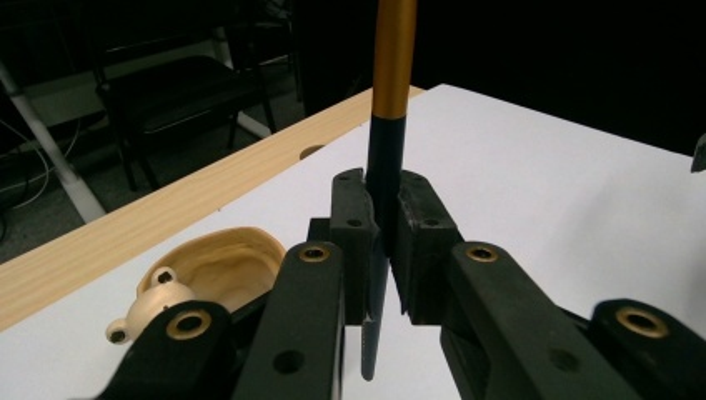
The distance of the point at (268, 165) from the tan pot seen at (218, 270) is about 8.9 inches.
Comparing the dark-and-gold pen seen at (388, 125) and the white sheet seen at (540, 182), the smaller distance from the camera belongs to the dark-and-gold pen.
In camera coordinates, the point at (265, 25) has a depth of 66.7 inches.
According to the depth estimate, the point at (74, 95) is 49.7 inches from the camera.
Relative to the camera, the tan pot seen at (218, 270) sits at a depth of 8.7 inches.
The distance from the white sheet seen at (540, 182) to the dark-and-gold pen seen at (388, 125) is 13.5 inches.
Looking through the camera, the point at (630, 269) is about 11.2 inches away.
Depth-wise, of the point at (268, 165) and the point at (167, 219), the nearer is the point at (167, 219).
